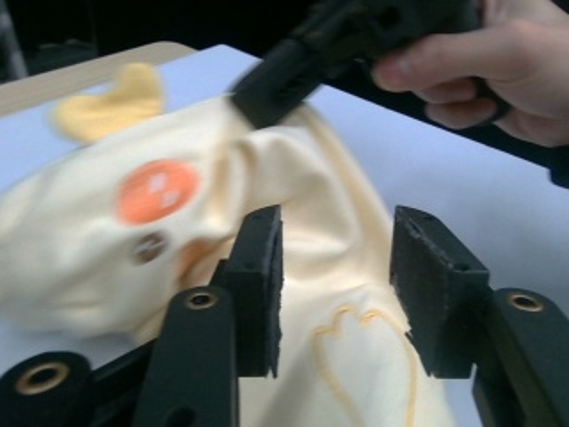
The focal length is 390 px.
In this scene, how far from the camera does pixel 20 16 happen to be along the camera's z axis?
5.527 feet

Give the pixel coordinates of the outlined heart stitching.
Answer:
(367, 356)

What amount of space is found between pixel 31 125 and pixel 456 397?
1.272 ft

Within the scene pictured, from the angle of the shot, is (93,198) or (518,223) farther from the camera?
(518,223)

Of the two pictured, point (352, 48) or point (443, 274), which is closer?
point (443, 274)

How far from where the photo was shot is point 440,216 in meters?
0.326

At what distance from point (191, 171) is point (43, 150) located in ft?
0.765

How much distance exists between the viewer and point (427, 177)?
1.205 feet

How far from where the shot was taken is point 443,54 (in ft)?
0.543

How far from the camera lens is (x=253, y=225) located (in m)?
0.093

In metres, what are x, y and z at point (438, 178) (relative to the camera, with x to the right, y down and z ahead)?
(0.149, -0.034, 0.366)

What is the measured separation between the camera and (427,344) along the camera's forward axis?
7.9 cm

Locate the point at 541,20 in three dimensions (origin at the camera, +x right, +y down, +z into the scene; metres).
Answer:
(0.120, -0.090, 0.173)

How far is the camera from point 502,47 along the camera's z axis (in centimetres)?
16.0

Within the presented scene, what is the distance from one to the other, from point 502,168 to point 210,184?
1.145 ft

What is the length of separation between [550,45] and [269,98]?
12.3 cm

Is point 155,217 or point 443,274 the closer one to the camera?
point 443,274

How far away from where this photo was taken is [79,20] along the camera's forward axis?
1872 mm
